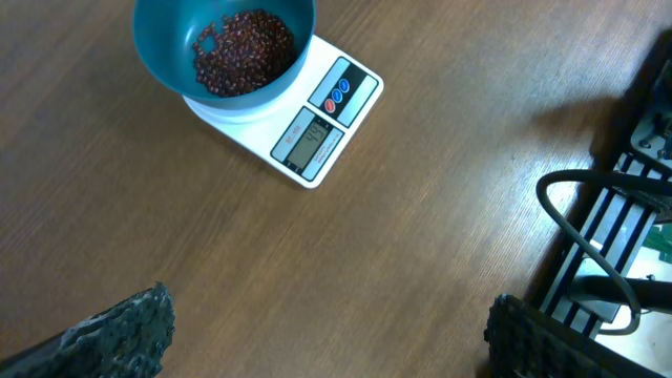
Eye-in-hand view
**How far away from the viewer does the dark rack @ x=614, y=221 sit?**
36.1 cm

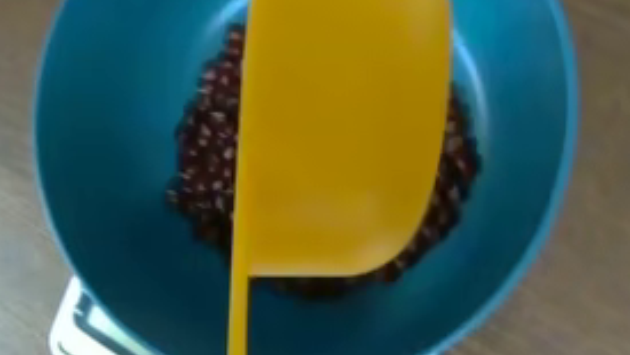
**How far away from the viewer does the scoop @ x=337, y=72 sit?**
10.4 cm

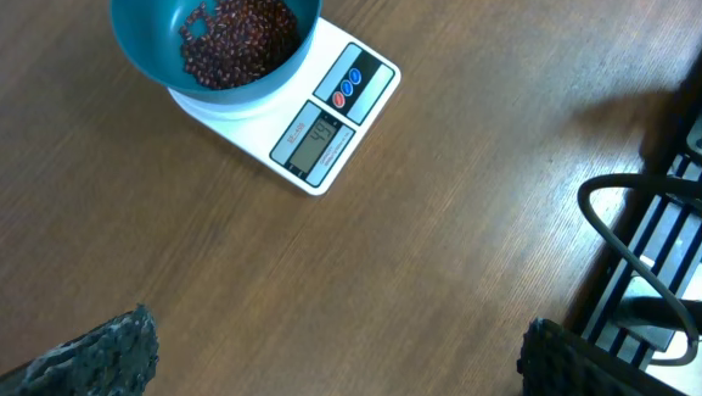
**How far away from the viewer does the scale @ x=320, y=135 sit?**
37.7 cm

